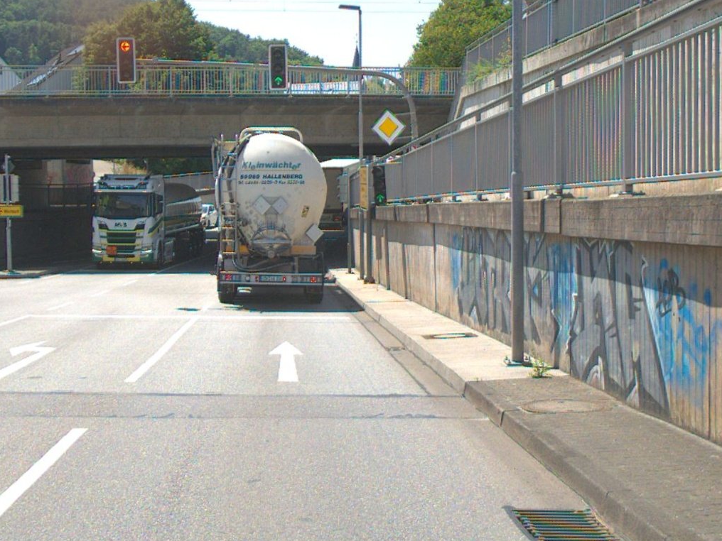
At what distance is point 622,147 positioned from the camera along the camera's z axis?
33.6 ft

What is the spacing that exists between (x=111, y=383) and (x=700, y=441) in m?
6.52

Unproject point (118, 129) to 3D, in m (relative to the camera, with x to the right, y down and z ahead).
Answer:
(-10.04, -5.56, 46.94)

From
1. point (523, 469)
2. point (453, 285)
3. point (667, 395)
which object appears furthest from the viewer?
point (453, 285)

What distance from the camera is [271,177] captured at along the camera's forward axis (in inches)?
972

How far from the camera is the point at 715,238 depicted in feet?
25.0

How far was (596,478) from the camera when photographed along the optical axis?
7.06 metres

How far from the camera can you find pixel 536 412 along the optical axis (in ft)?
31.6

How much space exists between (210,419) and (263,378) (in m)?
2.82

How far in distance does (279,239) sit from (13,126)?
25.0m

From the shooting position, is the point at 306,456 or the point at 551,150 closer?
the point at 306,456

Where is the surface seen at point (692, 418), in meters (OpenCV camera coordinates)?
(2.39, 1.02, 8.43)

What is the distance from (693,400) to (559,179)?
4.30 m

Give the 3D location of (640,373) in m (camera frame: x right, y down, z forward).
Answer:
(2.29, 0.80, 9.55)

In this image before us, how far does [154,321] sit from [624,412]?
13280 millimetres

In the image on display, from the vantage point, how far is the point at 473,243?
57.7 feet

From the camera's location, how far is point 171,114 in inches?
1851

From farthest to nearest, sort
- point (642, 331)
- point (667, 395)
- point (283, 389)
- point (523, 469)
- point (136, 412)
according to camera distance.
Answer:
point (283, 389) → point (136, 412) → point (642, 331) → point (667, 395) → point (523, 469)

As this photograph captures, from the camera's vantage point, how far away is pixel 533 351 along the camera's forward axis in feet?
44.4

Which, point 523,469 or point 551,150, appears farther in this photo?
point 551,150

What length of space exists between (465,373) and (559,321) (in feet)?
3.70

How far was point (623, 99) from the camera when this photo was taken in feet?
33.3
